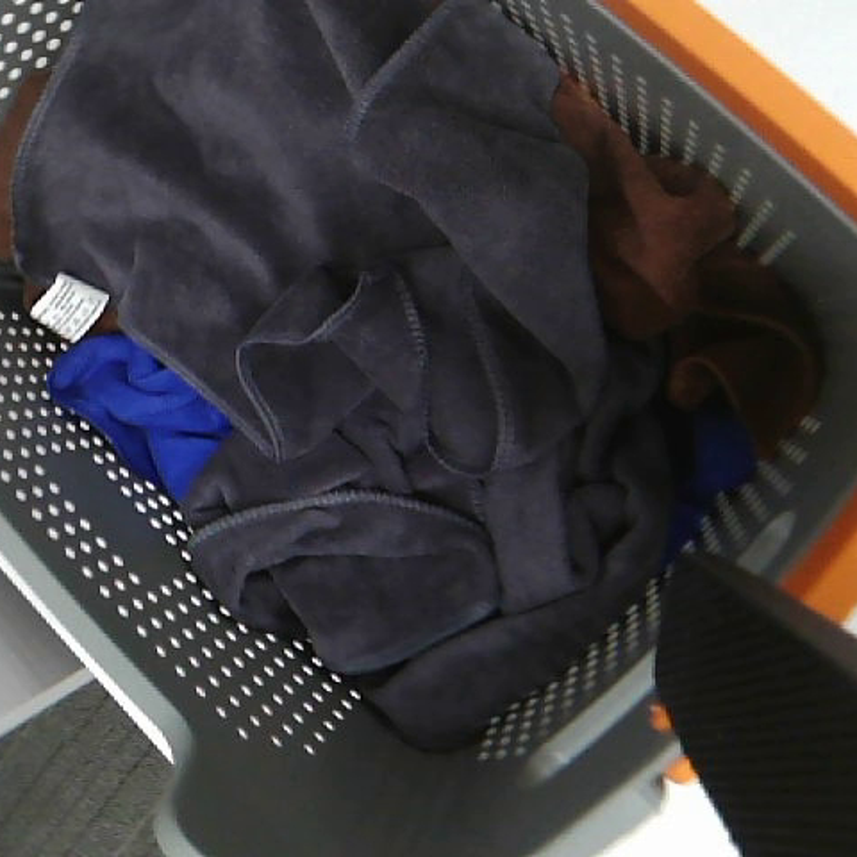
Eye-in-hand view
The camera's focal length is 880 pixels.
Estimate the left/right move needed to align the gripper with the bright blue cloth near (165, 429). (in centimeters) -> 6.6 cm left
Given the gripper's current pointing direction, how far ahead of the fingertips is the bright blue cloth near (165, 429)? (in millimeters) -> approximately 280 mm
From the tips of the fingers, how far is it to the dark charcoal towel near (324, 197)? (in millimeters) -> approximately 302 mm
